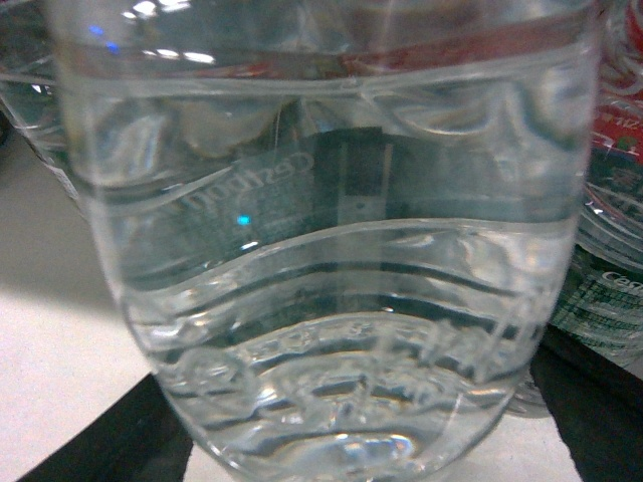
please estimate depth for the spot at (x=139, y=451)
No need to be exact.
about 7 cm

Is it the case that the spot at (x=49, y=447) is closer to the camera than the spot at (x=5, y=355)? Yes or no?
yes

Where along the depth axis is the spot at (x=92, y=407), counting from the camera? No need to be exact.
about 20 cm

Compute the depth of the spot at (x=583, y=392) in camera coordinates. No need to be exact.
about 8 cm

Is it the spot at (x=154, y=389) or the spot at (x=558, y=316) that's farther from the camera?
the spot at (x=558, y=316)

